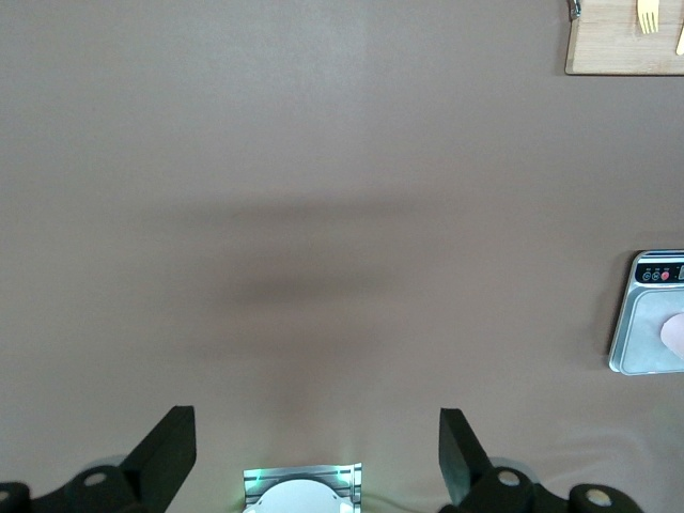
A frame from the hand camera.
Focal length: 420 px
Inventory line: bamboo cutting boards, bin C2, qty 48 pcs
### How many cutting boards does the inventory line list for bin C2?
It lists 48 pcs.

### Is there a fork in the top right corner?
Yes, there is.

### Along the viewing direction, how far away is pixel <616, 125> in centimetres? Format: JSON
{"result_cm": 54.1}

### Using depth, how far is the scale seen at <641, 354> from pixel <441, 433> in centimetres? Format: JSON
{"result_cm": 64.9}

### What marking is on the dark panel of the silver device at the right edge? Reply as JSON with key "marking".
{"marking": "row of small round button symbols"}

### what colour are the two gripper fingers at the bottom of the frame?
The gripper fingers are black.

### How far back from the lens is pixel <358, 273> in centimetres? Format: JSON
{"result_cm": 57.2}

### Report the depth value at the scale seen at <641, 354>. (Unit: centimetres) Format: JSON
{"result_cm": 62.9}

